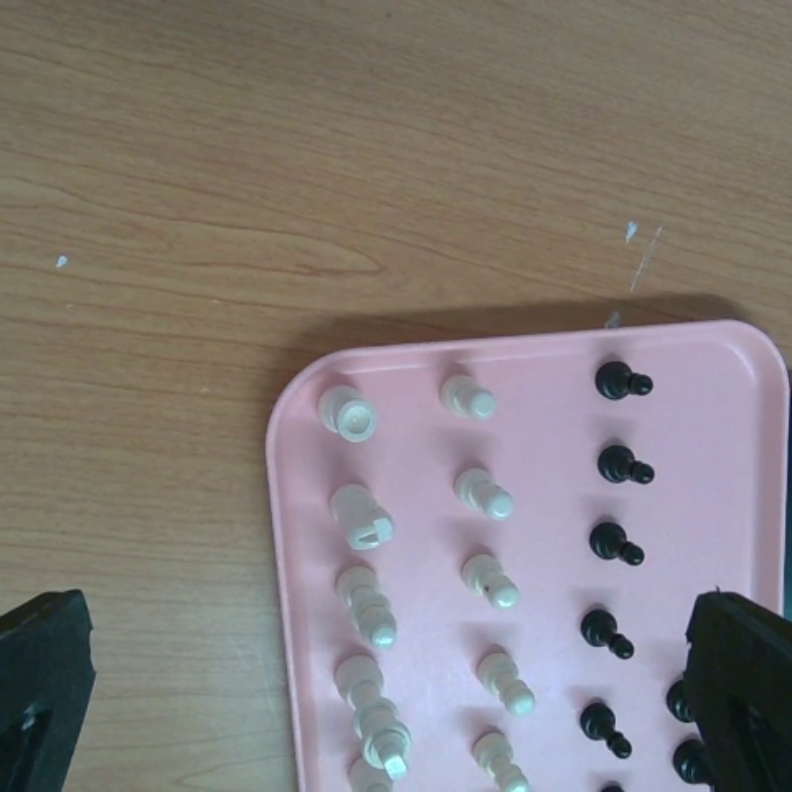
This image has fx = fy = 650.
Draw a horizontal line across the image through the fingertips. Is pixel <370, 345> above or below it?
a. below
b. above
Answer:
b
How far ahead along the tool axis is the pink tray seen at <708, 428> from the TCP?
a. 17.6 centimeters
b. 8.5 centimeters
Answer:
a
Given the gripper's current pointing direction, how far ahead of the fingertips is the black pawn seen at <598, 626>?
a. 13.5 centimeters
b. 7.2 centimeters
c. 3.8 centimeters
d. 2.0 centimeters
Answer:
a
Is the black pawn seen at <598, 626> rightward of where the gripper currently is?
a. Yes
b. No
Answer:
a
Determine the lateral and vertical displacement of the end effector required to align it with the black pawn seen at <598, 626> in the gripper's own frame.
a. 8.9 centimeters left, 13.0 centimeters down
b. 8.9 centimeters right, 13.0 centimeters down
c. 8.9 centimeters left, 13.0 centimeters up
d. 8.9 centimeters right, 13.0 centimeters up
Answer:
b
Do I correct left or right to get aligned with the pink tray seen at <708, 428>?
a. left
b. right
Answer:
b
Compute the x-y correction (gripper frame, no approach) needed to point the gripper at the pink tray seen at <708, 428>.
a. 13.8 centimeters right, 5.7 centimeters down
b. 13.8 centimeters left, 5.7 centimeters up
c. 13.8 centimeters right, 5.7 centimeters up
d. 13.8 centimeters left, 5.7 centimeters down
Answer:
a
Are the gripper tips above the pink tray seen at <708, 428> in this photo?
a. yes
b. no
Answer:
b
